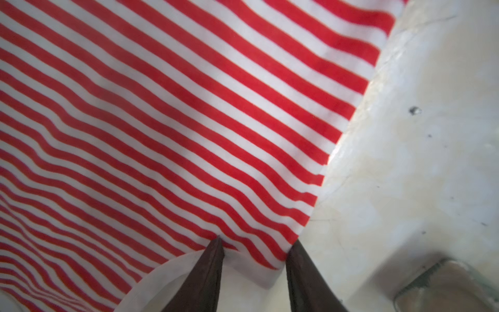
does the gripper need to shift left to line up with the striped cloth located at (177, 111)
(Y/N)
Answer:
Y
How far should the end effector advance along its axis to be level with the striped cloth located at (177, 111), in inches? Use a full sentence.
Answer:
Looking down the gripper's axis, the fingertips are behind the striped cloth located at (177, 111) by 0.7 inches.
